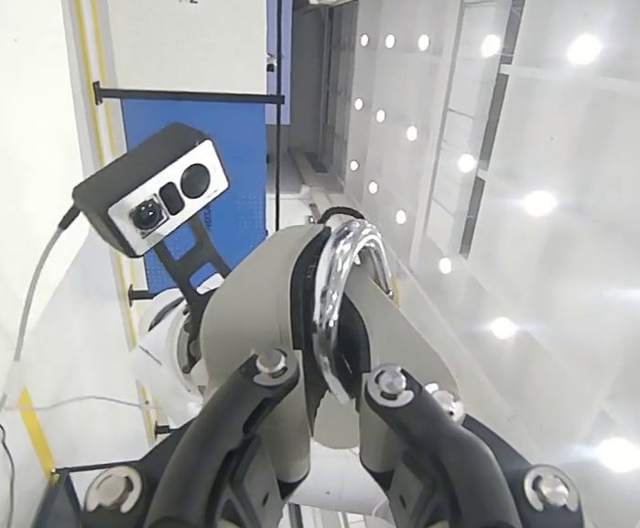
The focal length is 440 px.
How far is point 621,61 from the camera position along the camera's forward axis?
4180 mm

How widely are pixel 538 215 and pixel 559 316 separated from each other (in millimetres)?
1235

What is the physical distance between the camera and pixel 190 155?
214 millimetres

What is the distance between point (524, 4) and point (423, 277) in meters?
4.064

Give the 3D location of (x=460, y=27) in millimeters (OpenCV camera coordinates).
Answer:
(1986, -3358, 6152)

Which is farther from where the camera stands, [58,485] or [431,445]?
[58,485]

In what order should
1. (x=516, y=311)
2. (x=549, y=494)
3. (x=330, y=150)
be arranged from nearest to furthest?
(x=549, y=494), (x=516, y=311), (x=330, y=150)

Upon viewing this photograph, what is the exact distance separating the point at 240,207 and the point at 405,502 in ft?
10.008

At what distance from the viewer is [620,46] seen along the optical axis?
13.682ft

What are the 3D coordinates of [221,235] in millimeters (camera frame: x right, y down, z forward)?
(-697, -200, 3145)

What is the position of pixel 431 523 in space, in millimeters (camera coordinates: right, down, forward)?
(20, 46, 74)

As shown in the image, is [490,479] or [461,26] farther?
[461,26]

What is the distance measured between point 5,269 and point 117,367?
9.336ft

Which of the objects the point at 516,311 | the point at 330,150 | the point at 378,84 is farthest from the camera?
the point at 330,150

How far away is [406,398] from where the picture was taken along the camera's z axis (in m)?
0.089

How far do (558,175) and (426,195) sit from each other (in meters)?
2.340

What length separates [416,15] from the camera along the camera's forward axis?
6.888m

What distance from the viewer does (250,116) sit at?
2766 mm

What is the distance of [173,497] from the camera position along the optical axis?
0.226 ft

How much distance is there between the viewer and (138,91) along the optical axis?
8.629 ft

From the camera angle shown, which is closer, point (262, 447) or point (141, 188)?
point (262, 447)

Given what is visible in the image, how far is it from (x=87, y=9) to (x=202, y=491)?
2.963m

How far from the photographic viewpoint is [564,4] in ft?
15.346
